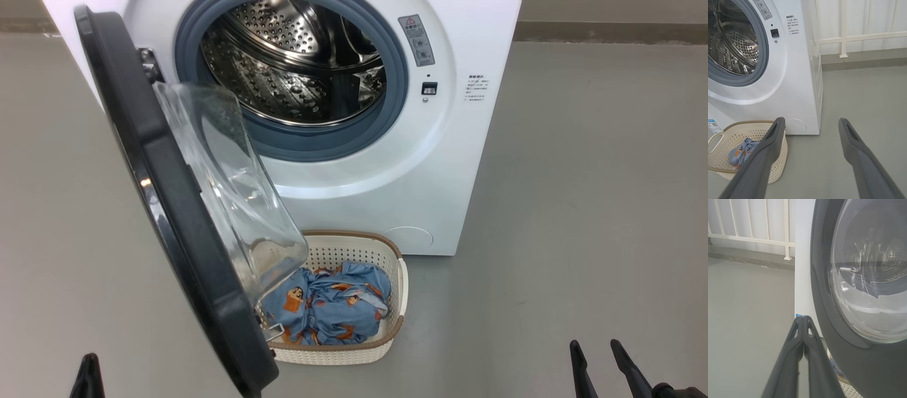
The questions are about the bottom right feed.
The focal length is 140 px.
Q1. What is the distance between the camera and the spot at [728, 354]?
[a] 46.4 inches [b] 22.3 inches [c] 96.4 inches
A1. [b] 22.3 inches

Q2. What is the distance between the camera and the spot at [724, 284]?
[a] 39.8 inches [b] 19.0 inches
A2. [a] 39.8 inches

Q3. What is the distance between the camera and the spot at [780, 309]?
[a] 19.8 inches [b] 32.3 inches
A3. [b] 32.3 inches

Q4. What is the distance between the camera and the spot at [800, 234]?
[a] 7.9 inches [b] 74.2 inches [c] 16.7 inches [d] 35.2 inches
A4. [c] 16.7 inches

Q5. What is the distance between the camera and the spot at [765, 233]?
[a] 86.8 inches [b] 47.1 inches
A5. [b] 47.1 inches

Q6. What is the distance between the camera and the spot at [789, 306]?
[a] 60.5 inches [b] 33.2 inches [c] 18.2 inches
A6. [b] 33.2 inches

